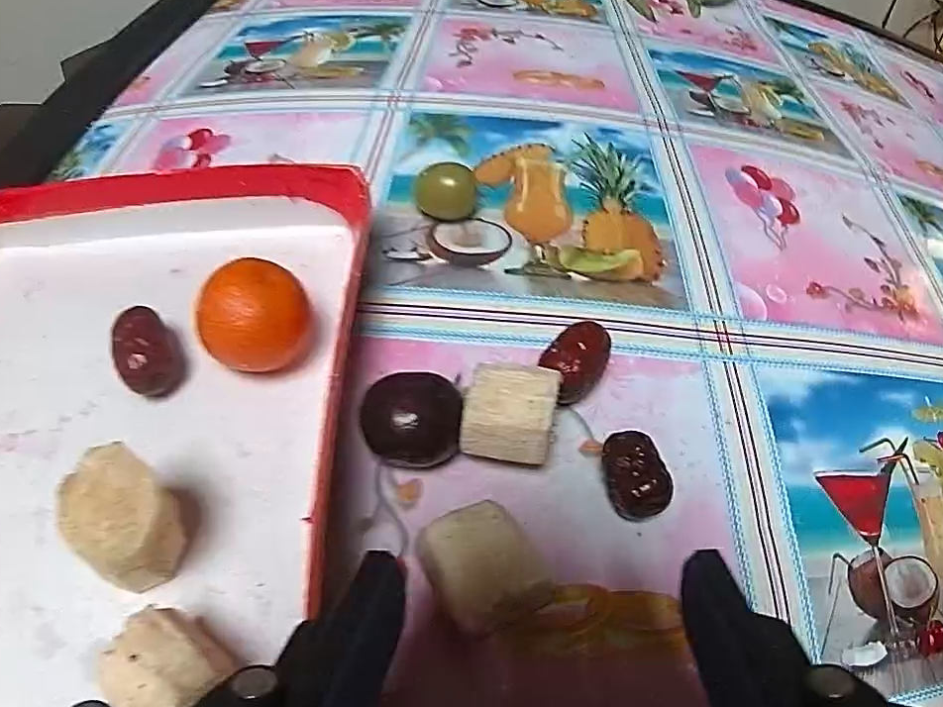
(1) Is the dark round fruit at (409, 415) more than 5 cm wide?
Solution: Nope.
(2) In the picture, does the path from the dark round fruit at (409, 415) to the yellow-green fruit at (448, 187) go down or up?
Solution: Up.
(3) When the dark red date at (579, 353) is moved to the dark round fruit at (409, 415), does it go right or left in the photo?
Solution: Left.
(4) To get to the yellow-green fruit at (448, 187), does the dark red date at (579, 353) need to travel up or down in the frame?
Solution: Up.
